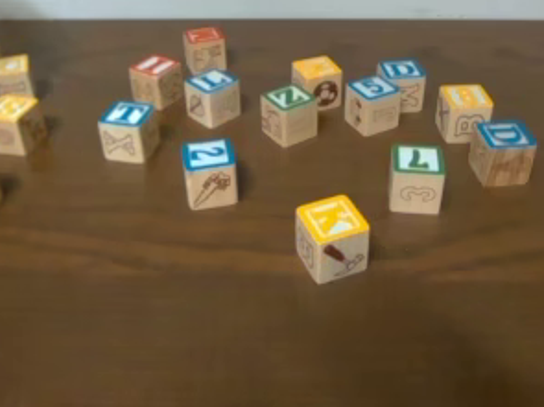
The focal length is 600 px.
Relative to the camera, the wooden cube at x=332, y=231 sits at a depth of 30.4 cm.
The distance from the wooden cube at x=332, y=231 to the yellow-faced cube at x=463, y=100 is 16.6 cm.
For the yellow-faced cube at x=463, y=100, the width is 3.8 cm.
